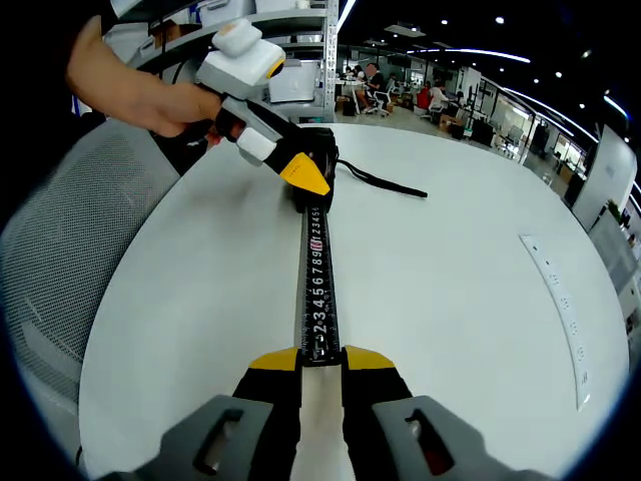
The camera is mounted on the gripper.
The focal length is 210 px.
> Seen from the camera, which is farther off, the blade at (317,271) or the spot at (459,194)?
spot at (459,194)
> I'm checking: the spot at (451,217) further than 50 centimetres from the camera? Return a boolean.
false
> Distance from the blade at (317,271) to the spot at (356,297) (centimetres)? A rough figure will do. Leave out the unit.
4
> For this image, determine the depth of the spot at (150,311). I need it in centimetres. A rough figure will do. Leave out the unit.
14
